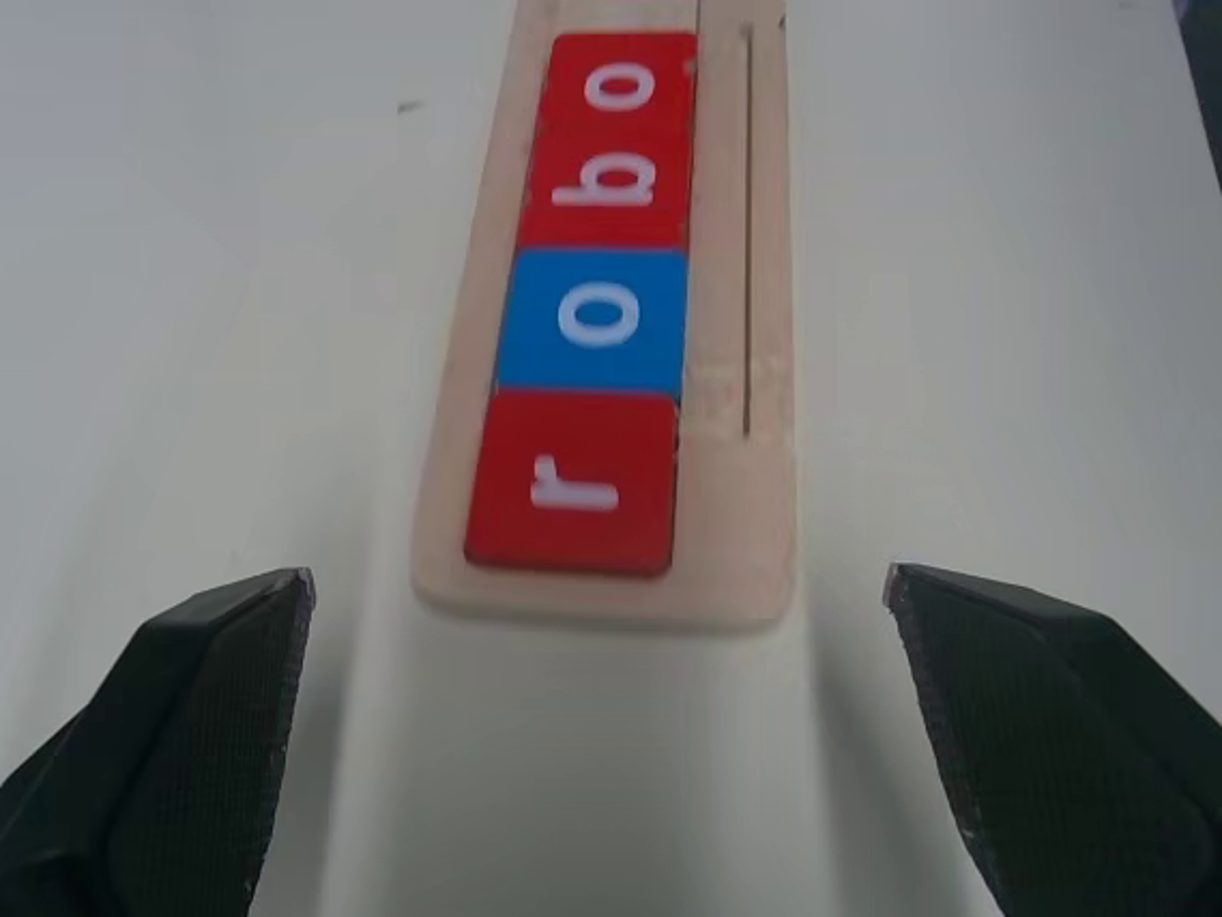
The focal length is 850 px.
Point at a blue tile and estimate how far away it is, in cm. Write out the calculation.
Position in the image: (593, 316)
Opposite edges: (504, 314), (684, 325)
Span in the image = √((684 - 504)² + (325 - 314)²) = 180 px
Real span ≈ 3.1 cm
Distance = focal length × real span / span in the image = 850 × 3.1 / 180 = 14.6 cm
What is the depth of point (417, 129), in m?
0.190
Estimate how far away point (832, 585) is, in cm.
13.2
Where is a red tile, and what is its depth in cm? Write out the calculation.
Position in the image: (574, 467)
Opposite edges: (477, 478), (673, 486)
Span in the image = √((673 - 477)² + (486 - 478)²) = 196 px
Real span ≈ 3.1 cm
Distance = focal length × real span / span in the image = 850 × 3.1 / 196 = 13.4 cm
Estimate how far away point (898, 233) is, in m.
0.161
